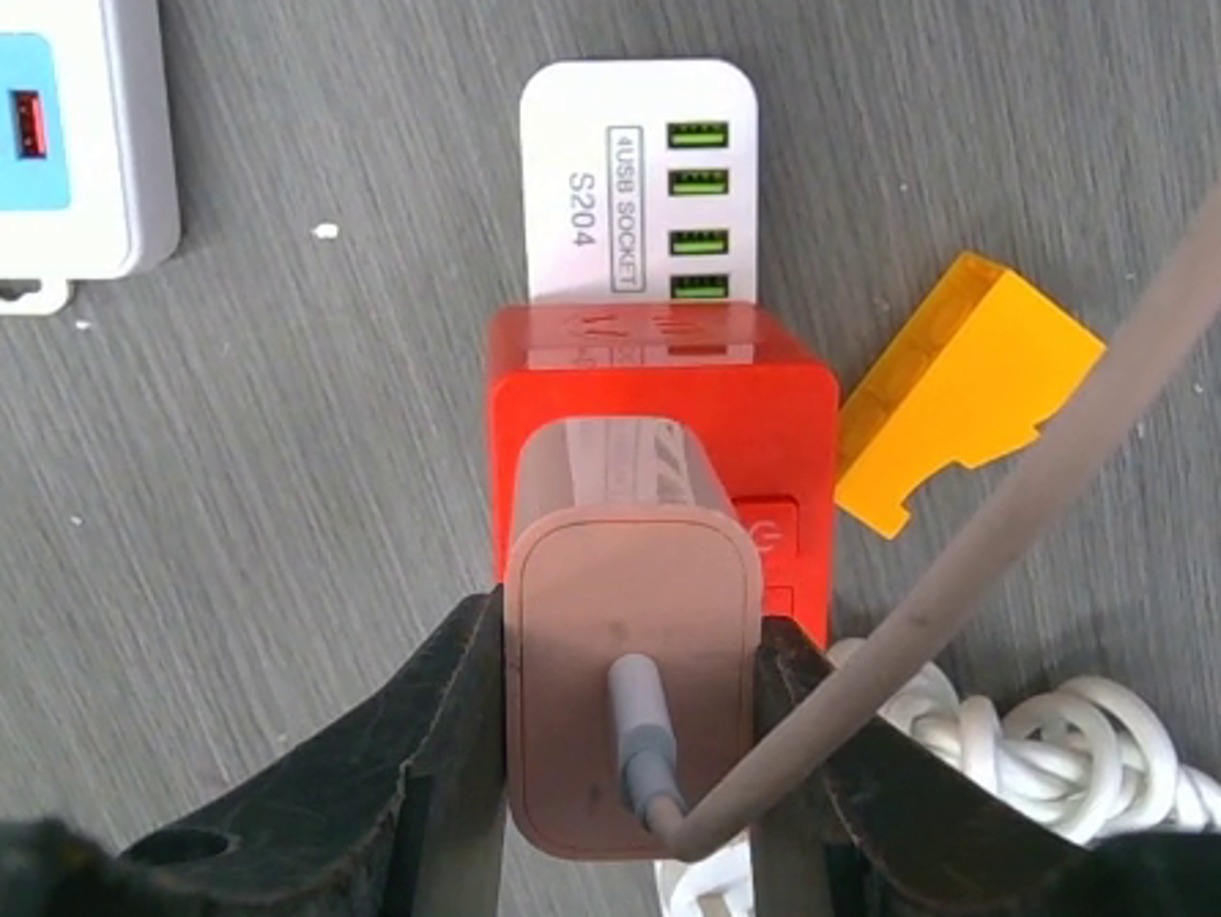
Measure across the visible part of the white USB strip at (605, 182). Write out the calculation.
True size ≈ 4.8 cm
Edges: (524, 182), (756, 182)
Apparent size = 756 − 524 = 232 px
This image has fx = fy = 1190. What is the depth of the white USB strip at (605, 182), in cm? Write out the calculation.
Depth = focal length × true size / apparent size = 1190 × 4.8 / 232 = 24.6 cm
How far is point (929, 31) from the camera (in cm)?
26.7
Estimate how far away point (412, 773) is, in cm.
9.0
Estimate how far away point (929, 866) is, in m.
0.070
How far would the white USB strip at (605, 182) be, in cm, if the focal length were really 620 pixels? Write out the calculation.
Depth = focal length × true size / apparent size = 620 × 4.8 / 232 = 12.8 cm
